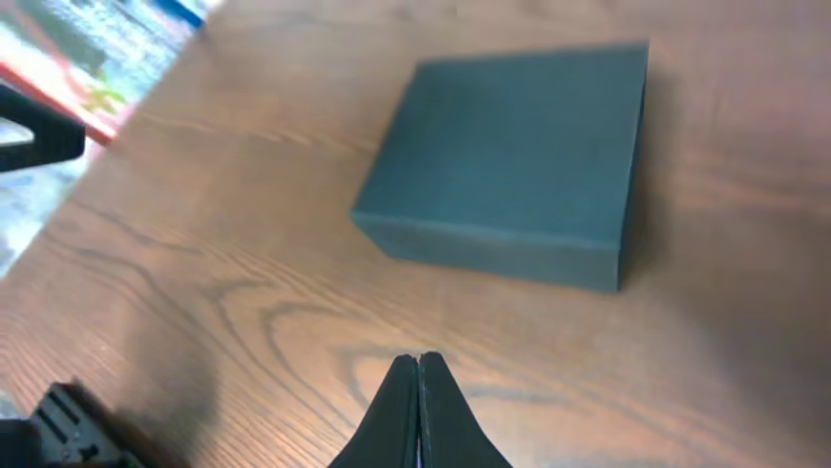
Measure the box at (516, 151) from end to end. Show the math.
Physical span ≈ 19.9 cm
Endpoints: (388, 134), (633, 168)
Span in the image = √((633 − 388)² + (168 − 134)²) = 247 px
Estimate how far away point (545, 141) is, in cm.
30.6
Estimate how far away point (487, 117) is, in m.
0.34
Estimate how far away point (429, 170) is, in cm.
33.6
